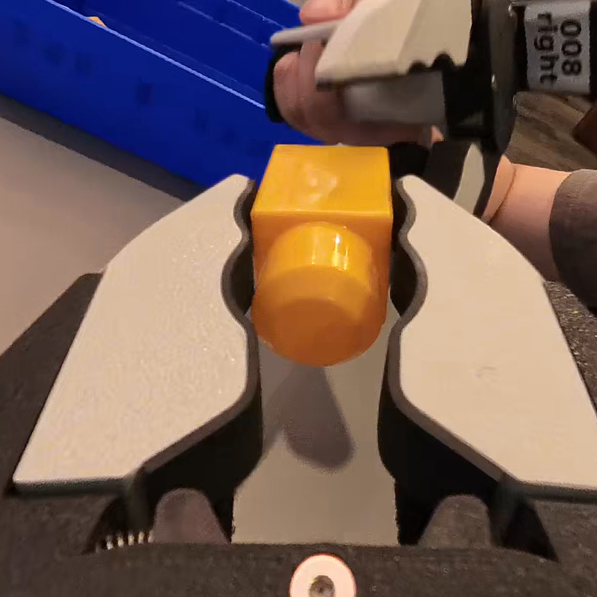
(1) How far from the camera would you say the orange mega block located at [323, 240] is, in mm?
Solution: 107 millimeters
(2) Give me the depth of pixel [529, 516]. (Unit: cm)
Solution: 6.5 centimeters
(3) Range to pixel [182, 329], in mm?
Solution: 86 millimeters
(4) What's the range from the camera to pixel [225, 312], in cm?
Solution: 8.8 centimeters
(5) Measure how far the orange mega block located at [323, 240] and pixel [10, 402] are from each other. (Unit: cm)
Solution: 5.9 centimeters
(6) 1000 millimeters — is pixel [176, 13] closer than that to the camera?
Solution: yes
